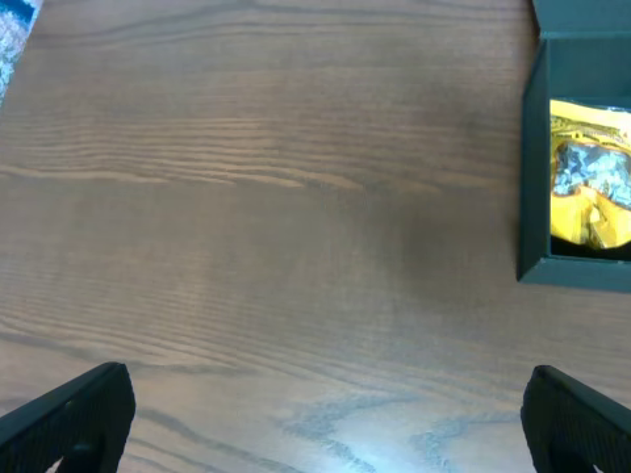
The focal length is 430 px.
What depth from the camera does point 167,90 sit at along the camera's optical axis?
0.516 metres

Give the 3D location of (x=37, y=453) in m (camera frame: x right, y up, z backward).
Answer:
(-0.044, -0.034, -0.067)

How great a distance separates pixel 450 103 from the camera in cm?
41.6

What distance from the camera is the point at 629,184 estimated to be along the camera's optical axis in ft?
0.989

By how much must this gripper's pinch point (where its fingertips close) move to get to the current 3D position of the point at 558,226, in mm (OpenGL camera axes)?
(181, 41, -220)

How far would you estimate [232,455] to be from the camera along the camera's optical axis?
0.367 metres

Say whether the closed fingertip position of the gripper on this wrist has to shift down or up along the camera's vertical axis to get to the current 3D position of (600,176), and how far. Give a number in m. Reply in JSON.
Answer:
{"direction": "up", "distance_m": 0.078}

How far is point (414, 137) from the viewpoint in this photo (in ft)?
1.360

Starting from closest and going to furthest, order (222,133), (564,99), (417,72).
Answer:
(564,99) < (417,72) < (222,133)

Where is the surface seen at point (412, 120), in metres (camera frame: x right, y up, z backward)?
(0.096, 0.115, -0.421)

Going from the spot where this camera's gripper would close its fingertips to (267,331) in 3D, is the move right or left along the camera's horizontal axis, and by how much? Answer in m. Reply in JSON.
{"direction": "left", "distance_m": 0.045}

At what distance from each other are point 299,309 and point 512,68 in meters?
0.310

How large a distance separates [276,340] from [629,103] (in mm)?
377

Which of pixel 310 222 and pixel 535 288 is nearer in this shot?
pixel 535 288

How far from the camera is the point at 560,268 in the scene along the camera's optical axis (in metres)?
0.291

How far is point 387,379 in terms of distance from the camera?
0.354 meters

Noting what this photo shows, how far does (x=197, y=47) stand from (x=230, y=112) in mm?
114

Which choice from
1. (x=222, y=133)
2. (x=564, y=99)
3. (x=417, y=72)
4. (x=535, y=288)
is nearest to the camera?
(x=535, y=288)

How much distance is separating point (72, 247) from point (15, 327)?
104 mm

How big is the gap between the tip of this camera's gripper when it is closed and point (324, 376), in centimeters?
28.6

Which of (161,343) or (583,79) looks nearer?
(583,79)

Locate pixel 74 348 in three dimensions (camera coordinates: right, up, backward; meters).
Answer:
(-0.247, -0.115, -0.439)

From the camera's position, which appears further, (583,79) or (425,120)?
(425,120)

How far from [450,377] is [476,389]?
0.021 meters

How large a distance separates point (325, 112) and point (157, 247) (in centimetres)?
22.7

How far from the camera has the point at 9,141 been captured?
559mm

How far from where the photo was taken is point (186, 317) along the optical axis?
0.417 meters
